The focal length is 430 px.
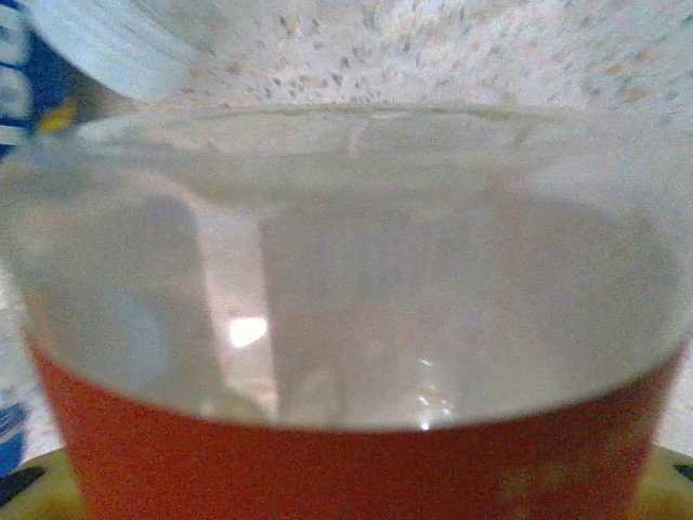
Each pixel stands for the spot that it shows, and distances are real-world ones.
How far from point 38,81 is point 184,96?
3.7 centimetres

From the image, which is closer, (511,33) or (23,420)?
(511,33)

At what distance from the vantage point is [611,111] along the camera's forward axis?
0.360 feet

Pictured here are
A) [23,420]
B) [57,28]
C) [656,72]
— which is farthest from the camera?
[23,420]

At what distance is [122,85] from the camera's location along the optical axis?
90 millimetres

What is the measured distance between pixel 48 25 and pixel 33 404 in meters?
0.119

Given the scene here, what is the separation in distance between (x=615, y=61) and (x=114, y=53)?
0.118 metres

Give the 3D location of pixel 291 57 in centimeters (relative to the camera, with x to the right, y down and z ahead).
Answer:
(-1.6, -5.8, 11.9)

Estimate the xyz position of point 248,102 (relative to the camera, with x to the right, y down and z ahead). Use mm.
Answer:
(-29, -47, 124)

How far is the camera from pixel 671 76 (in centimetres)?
10.6

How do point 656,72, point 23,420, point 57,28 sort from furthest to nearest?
point 23,420, point 656,72, point 57,28

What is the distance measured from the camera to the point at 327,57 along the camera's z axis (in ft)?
0.385

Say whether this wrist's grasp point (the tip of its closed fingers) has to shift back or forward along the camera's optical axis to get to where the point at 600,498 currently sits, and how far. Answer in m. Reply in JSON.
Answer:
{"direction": "back", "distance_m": 0.035}

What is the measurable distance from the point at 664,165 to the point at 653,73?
0.078 feet

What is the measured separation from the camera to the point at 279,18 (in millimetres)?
117

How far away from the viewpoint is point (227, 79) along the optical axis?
0.404 feet

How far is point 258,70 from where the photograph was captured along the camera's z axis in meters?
0.121

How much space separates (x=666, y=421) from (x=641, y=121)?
0.090 metres

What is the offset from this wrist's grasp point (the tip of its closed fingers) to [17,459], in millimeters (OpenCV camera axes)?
(-108, 29, 43)

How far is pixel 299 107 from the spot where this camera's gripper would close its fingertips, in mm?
88

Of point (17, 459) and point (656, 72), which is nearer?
point (656, 72)

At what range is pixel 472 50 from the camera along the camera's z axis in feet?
0.366

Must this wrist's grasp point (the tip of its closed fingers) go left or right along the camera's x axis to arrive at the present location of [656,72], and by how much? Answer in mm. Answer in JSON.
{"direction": "right", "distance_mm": 77}

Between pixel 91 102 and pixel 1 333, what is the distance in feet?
0.261

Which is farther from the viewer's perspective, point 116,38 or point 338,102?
point 338,102

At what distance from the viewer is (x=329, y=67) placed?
0.387 feet

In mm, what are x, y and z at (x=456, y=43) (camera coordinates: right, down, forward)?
(29, -59, 112)
